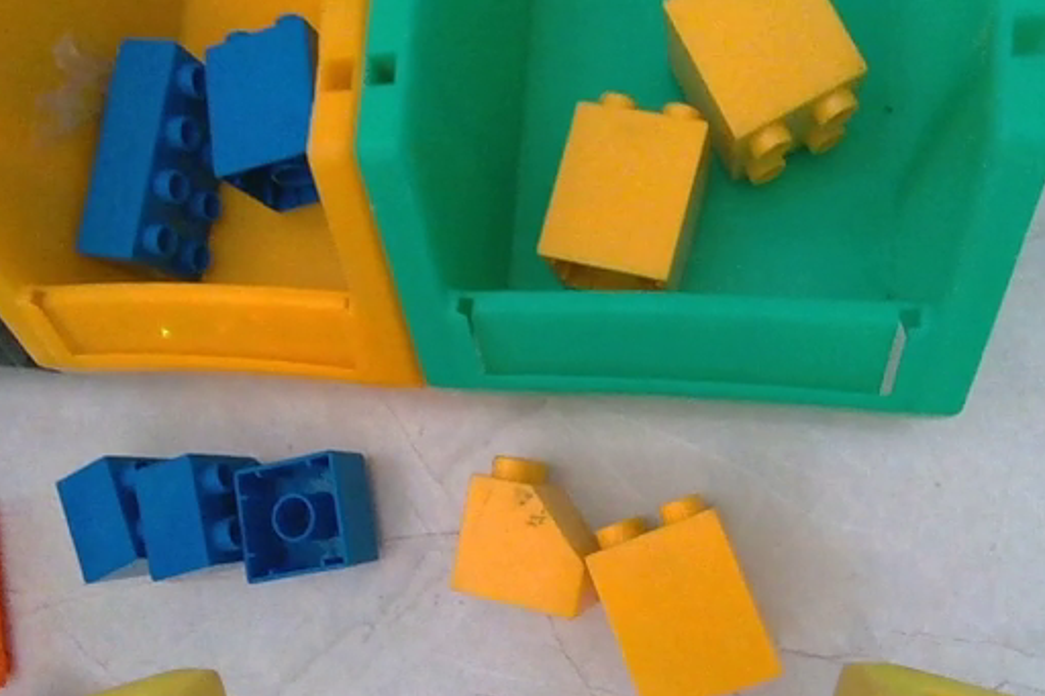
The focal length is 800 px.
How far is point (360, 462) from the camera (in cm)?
23.0
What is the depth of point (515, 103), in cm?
21.8
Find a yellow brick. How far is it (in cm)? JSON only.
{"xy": [680, 609], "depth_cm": 17.7}
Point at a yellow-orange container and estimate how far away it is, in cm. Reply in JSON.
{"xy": [27, 5], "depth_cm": 20.8}
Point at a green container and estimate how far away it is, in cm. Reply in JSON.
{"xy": [843, 282], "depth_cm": 20.0}
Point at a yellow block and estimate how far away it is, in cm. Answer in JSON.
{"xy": [766, 58], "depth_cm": 17.9}
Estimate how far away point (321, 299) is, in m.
0.191
